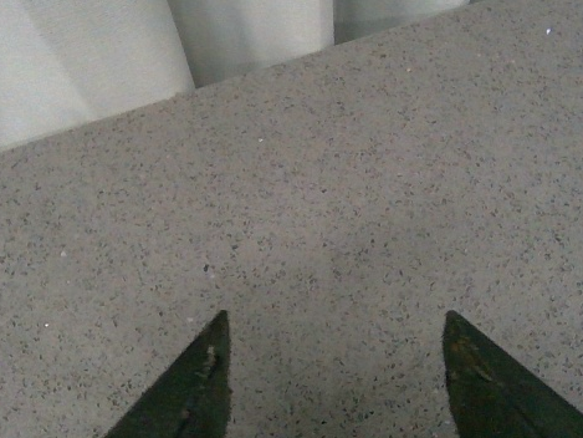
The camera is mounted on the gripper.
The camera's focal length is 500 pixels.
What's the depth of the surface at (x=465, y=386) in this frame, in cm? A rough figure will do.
9 cm
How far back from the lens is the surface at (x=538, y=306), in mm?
246 mm
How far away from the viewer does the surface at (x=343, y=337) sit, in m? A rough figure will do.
0.25 m
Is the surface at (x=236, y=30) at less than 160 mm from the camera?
no
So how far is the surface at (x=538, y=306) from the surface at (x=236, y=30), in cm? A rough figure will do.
27 cm
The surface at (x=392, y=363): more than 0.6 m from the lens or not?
no
